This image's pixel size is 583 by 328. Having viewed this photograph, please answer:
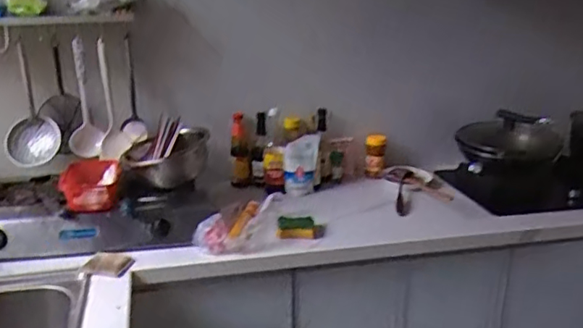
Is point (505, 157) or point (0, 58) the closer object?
point (0, 58)

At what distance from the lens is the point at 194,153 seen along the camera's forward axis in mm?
1639

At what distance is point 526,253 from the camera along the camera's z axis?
1749mm

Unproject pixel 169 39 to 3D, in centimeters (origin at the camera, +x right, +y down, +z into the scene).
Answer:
(-38.1, -39.0, 175.5)

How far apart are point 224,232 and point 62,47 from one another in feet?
2.507

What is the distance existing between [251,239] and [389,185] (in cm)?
61.7

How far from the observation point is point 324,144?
6.294ft

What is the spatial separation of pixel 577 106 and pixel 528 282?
68.1cm

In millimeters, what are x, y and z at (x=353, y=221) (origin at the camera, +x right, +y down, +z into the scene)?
(191, 176, 1733)

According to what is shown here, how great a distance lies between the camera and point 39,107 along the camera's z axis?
5.738 feet

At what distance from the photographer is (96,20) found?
5.519 ft

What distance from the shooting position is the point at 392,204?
5.950 ft

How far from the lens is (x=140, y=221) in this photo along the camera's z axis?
59.82 inches

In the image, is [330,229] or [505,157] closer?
[330,229]

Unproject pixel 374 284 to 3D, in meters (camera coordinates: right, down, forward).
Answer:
(0.247, 0.357, 1.674)

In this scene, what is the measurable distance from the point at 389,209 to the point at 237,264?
0.558 metres

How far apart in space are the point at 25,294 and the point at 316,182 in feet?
3.129

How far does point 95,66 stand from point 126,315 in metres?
0.841

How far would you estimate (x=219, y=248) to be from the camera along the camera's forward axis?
4.837 ft

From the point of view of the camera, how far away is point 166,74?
5.977ft
